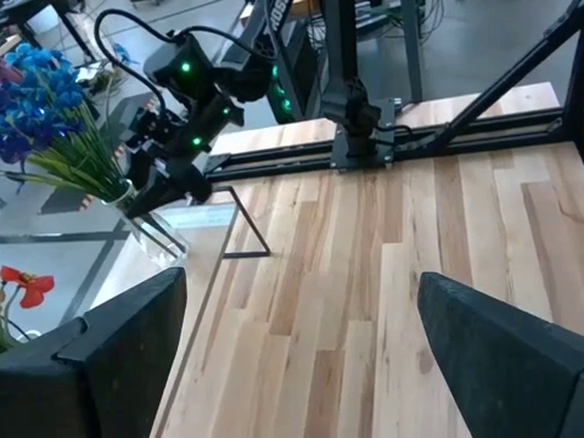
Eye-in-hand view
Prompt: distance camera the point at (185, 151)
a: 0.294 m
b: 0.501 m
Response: b: 0.501 m

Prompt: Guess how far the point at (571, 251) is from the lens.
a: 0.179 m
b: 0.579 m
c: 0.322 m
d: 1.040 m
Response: b: 0.579 m

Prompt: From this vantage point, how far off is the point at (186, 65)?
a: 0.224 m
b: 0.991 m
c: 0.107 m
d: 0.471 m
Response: d: 0.471 m

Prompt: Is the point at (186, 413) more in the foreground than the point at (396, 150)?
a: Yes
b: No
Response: a: Yes

